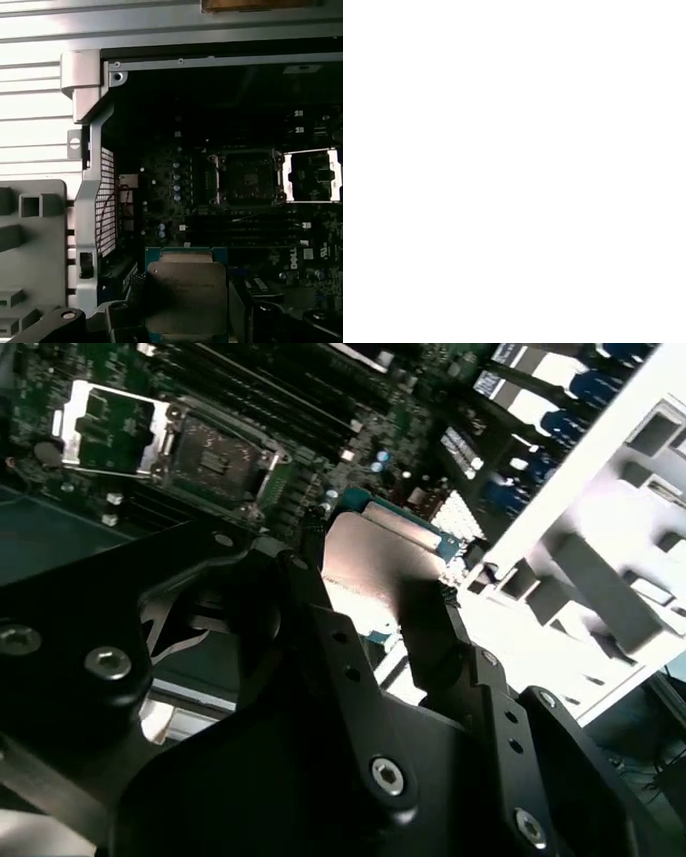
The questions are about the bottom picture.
Depth of the cpu @ 375,552 from the viewer? A rough figure will do.
140mm
how far away is the spot at pixel 456,645 from the camera in this shot
A rough figure will do.
125mm
Is it more than 500mm from the camera to the spot at pixel 574,377? Return a boolean.
false
Farther one, the spot at pixel 631,405 or the spot at pixel 683,655?
the spot at pixel 683,655
Next: the spot at pixel 398,786 or the spot at pixel 348,409, which is closer to the camera?
the spot at pixel 398,786
